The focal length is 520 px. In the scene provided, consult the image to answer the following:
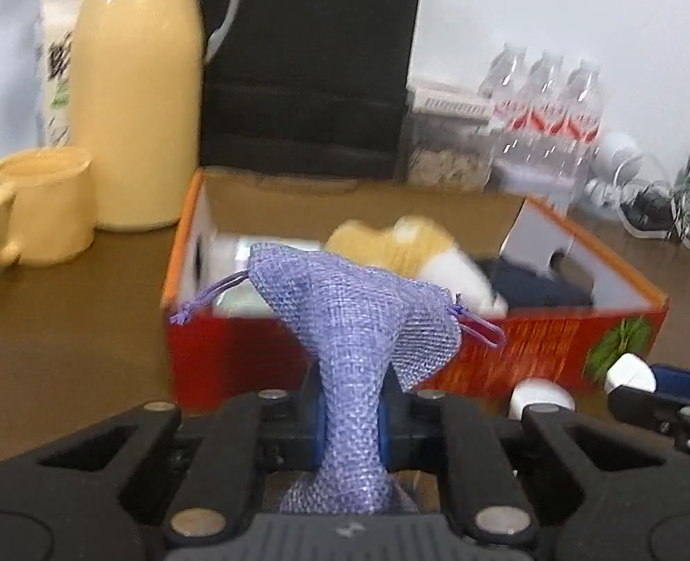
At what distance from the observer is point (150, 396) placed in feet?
0.931

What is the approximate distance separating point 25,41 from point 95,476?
77.7cm

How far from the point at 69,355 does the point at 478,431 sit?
29.4cm

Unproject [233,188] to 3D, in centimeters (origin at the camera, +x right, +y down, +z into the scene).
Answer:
(-9.8, -8.0, 44.4)

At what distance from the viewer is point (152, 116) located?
1.426 ft

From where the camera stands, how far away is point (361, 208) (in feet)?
1.563

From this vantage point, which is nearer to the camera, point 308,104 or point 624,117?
point 308,104

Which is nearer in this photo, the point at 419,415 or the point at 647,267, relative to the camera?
the point at 419,415

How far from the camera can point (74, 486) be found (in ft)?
0.208

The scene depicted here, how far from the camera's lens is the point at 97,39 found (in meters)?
0.387

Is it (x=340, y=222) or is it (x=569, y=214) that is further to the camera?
(x=569, y=214)

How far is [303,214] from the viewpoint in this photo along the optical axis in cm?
46.8

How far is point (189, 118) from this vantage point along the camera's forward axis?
47.3cm

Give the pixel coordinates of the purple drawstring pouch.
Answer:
(356, 328)

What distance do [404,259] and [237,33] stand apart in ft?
1.175

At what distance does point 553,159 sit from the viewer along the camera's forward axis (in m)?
0.692

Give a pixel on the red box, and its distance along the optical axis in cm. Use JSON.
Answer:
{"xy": [530, 349], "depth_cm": 29.7}

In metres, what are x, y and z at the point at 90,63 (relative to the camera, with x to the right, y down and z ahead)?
(-0.230, -0.190, 0.396)

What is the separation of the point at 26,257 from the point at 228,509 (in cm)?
41.1
